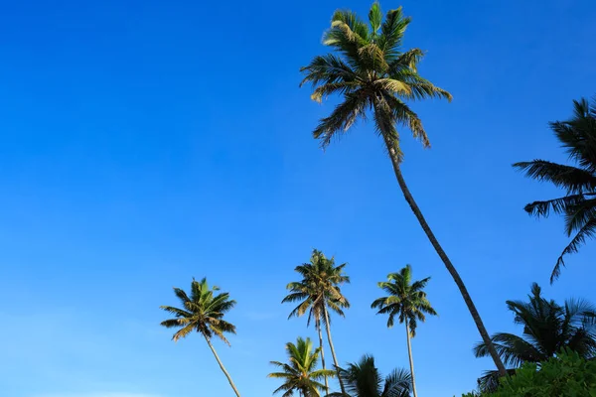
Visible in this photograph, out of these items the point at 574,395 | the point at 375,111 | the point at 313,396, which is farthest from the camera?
the point at 313,396

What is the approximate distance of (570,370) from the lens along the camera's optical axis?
4.54 m

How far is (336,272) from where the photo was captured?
4538 centimetres

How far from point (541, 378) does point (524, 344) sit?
61.0 feet

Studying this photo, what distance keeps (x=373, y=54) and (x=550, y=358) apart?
55.8 feet

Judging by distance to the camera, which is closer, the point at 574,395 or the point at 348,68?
the point at 574,395

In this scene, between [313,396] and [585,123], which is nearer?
[585,123]

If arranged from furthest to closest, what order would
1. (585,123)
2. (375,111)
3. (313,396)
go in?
(313,396) > (375,111) > (585,123)

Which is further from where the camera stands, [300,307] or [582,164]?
[300,307]

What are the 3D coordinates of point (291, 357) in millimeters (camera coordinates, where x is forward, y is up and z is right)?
(40531, -12909, -523)

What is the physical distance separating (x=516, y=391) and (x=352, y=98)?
17696 mm

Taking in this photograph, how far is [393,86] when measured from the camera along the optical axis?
1991 centimetres

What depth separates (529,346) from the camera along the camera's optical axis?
21.2 metres

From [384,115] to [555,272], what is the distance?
9.25 metres

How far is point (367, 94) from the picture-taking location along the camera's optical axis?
21.5 m

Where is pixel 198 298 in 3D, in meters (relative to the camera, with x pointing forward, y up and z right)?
(46.81, -9.34, -9.34)

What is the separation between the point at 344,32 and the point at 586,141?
10240mm

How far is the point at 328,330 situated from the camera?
4466 cm

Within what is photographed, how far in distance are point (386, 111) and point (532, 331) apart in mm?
11312

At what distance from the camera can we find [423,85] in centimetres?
2194

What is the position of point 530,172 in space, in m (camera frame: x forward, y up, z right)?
(19.55, 1.03, 9.10)

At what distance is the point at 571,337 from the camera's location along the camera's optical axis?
20984 millimetres

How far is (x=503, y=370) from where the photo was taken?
645 inches
